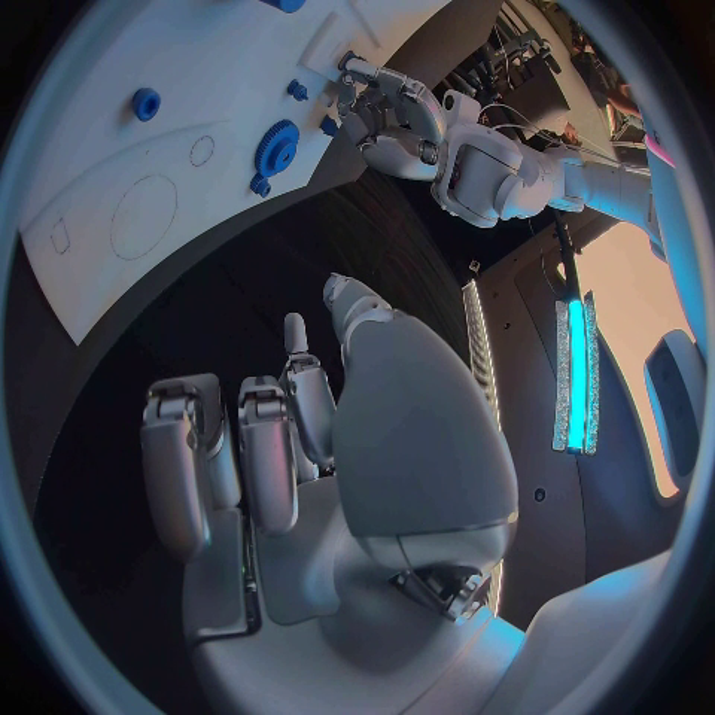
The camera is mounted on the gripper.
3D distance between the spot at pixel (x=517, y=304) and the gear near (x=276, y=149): 7 ft
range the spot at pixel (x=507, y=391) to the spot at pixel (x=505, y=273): 4 ft
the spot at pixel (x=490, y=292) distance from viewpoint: 6 ft
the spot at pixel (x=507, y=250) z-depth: 6 ft
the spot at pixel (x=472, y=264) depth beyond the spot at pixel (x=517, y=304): 2 ft
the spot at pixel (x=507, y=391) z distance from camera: 4 ft
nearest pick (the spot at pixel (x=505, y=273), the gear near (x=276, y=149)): the gear near (x=276, y=149)
